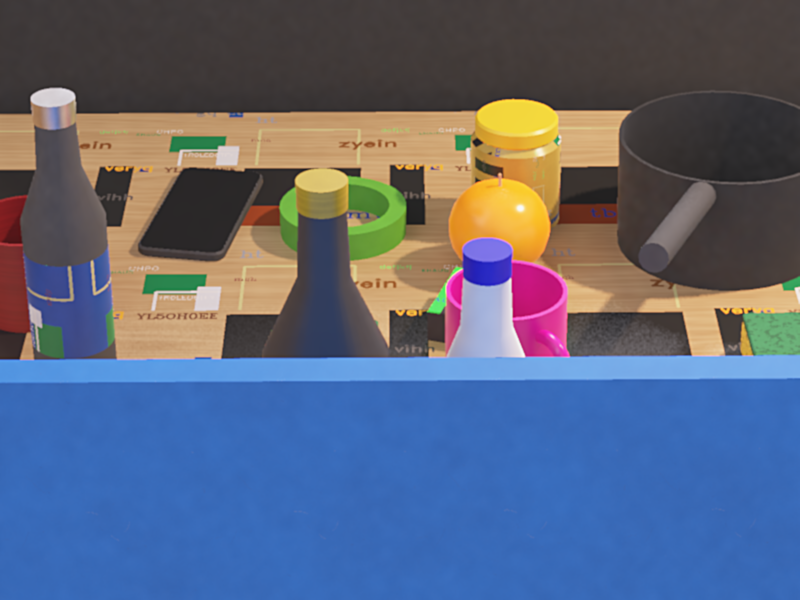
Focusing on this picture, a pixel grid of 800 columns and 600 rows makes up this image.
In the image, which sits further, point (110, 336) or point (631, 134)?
point (631, 134)

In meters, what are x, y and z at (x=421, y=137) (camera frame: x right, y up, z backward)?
(0.019, 0.144, -2.079)

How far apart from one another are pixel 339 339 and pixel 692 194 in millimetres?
480

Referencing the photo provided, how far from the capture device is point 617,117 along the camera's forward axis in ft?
6.932

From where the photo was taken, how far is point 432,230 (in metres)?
1.928

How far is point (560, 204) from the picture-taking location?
196.7cm

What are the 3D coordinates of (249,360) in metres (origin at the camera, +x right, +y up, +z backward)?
(-0.070, -0.028, -1.090)

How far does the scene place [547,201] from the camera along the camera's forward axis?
1.898 meters

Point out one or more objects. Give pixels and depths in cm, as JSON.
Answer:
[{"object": "jar", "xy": [519, 149], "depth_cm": 186.7}, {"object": "bottle", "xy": [65, 242], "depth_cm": 163.1}]

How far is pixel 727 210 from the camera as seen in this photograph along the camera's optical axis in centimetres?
180.1

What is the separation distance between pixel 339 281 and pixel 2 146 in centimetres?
78.4

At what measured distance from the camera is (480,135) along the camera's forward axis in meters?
1.880

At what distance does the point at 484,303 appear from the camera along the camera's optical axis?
141.8cm

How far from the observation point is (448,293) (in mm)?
1659

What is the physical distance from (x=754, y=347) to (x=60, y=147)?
1.697ft

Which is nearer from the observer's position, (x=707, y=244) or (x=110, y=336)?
(x=110, y=336)

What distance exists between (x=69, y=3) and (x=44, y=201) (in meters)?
0.515

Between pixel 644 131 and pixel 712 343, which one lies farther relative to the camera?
pixel 644 131
